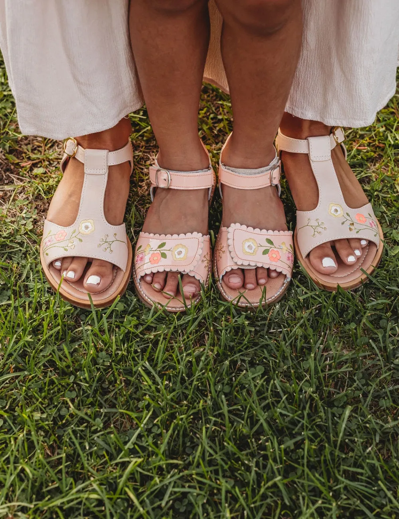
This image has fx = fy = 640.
Query: what depth is the t-strap sandal at 89,231 at
Result: 68.4 cm
Query: how far is the t-strap sandal at 89,231 from the sandal ankle strap at 306,143 in real life
Result: 25.7 cm
Query: How far back from the lens is the sandal ankle strap at 306,143?
Result: 70.4 cm
Query: Is the spot at pixel 313,25 in excess of 30 cm from the lens? True or false?
Result: true
Query: Q: distance between the spot at pixel 115,203 and the spot at pixel 209,353?
Result: 20.0 cm
Query: Depth estimate for the spot at pixel 262,160, please.
Result: 68.3 cm
